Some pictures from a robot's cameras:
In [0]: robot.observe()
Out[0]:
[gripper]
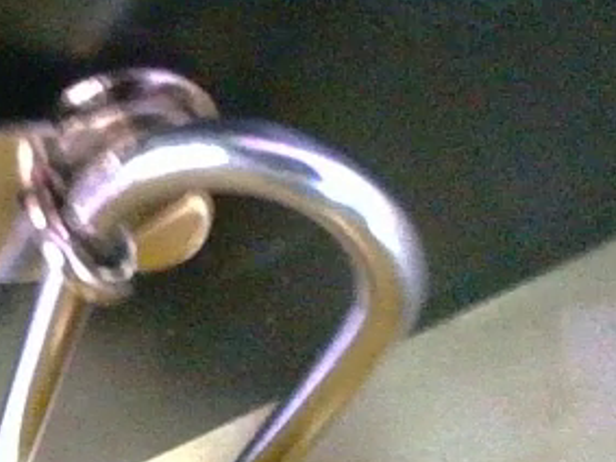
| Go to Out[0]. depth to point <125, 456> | 11 cm |
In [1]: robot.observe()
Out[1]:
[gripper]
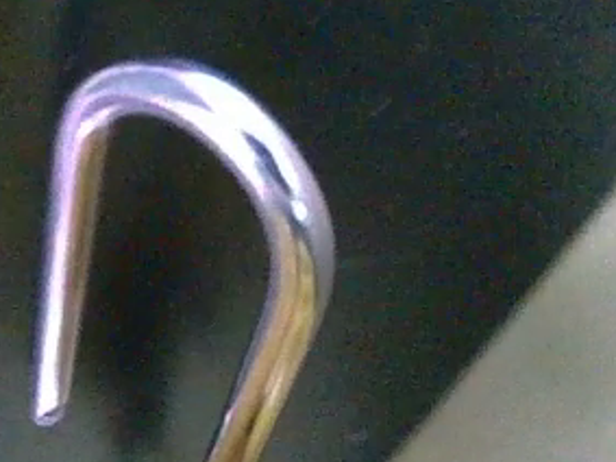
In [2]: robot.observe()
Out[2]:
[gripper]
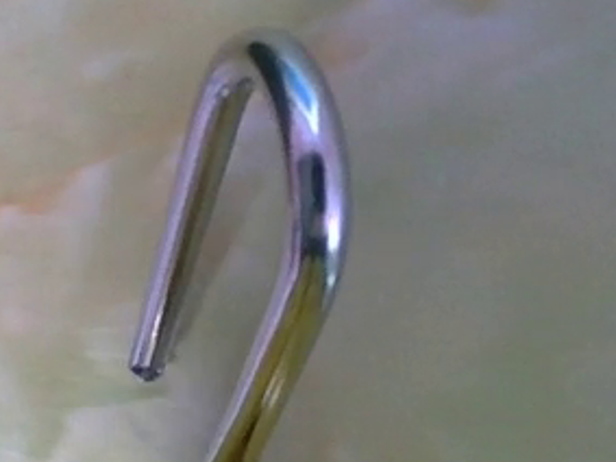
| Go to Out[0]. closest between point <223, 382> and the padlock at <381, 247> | The padlock at <381, 247> |
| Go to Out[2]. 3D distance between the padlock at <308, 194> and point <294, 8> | 2 cm |
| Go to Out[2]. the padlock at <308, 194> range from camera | 7 cm |
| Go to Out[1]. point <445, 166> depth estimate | 8 cm |
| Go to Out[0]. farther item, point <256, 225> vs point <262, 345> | Point <262, 345> |
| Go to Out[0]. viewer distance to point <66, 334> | 6 cm |
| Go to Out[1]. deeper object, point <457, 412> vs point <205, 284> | Point <457, 412> |
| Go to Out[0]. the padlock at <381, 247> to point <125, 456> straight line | 7 cm |
